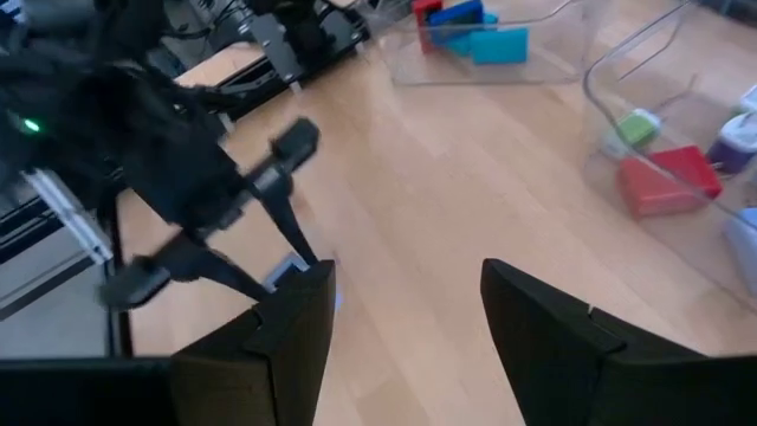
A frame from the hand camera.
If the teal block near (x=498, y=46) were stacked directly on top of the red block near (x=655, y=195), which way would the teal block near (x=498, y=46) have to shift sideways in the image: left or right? right
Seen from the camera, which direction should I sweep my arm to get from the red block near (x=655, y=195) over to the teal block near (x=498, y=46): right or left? left
